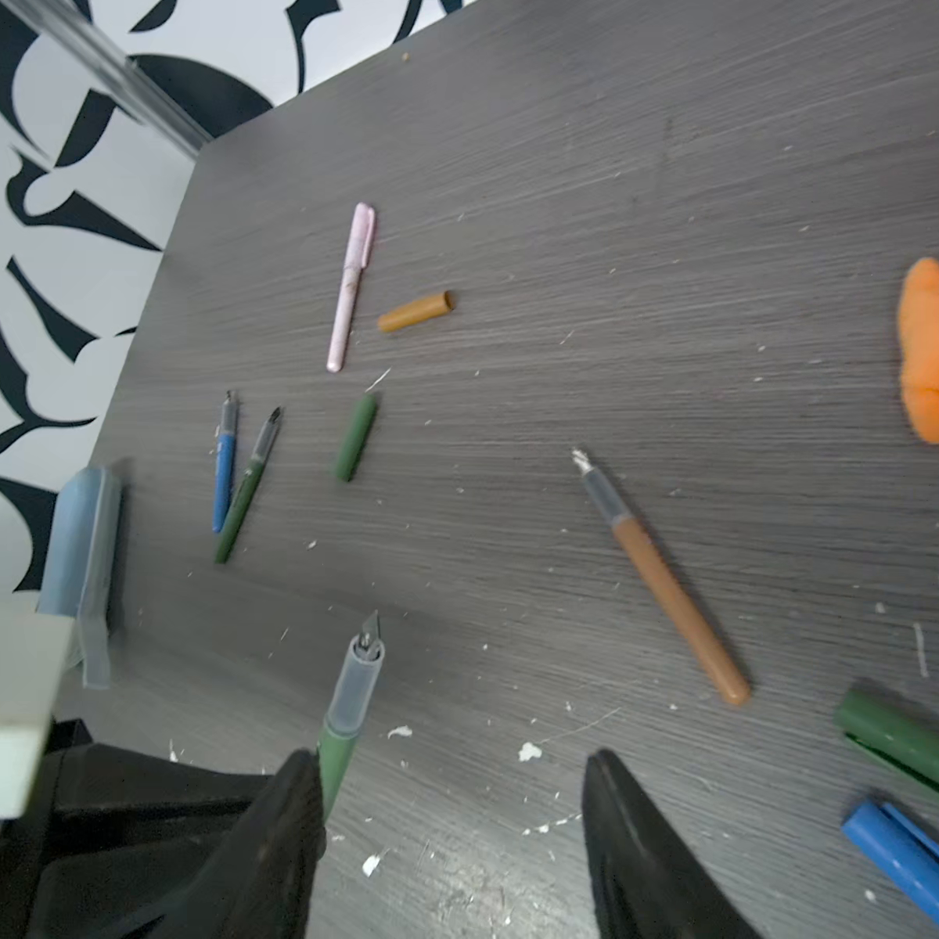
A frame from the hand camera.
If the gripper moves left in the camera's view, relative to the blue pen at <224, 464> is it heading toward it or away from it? Toward it.
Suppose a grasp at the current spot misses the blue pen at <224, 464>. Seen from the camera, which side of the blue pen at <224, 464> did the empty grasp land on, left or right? Right.
